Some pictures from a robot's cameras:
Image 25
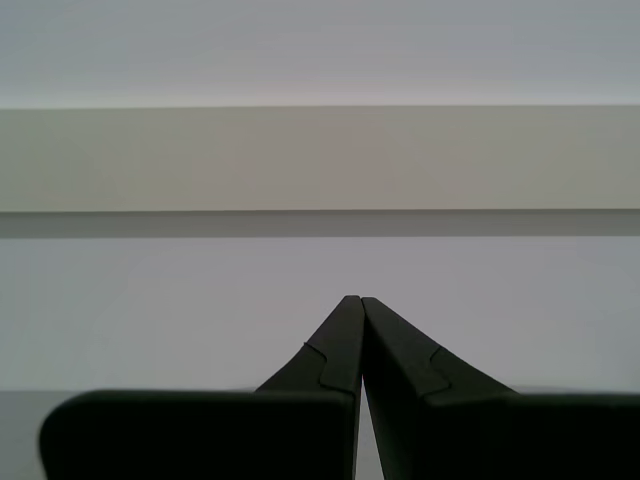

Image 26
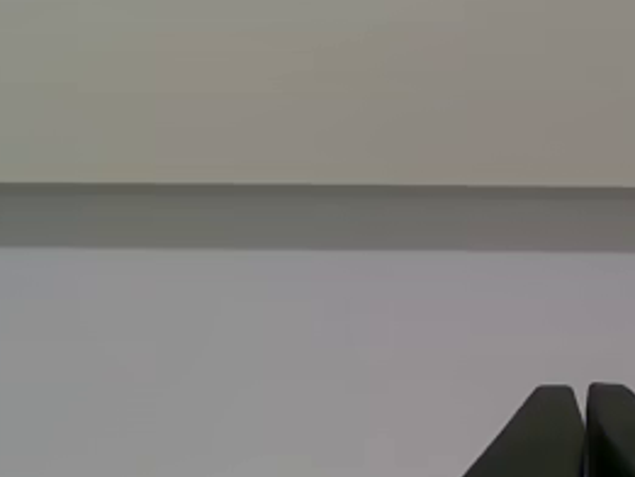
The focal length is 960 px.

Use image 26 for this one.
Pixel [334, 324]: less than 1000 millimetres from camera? yes
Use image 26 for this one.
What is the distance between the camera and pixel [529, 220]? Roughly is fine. About 453 millimetres.
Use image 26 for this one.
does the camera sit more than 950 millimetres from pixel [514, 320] no
